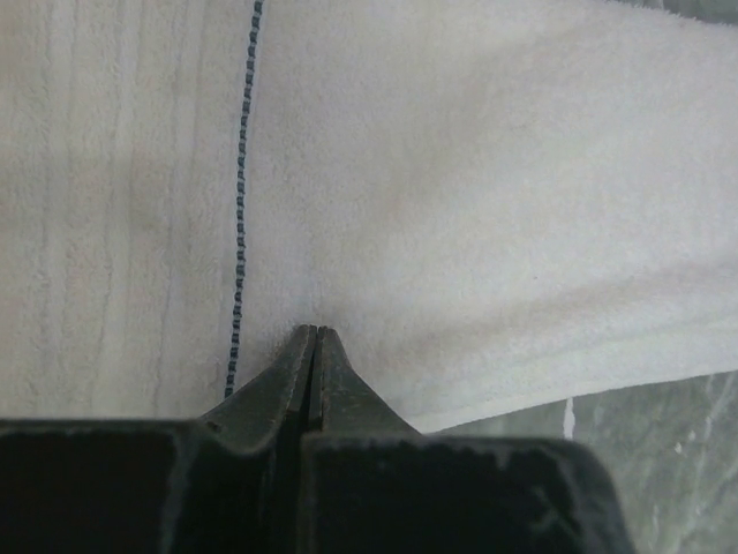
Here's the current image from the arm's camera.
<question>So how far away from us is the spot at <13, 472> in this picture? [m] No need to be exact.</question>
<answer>0.03 m.</answer>
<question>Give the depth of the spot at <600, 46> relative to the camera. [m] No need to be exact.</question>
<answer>0.20 m.</answer>
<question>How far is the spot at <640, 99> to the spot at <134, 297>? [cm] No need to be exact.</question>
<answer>21 cm.</answer>
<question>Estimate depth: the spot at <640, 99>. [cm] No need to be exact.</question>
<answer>21 cm.</answer>
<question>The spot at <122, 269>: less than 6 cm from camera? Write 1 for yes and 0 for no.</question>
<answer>0</answer>
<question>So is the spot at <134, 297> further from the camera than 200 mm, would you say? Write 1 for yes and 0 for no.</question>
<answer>0</answer>
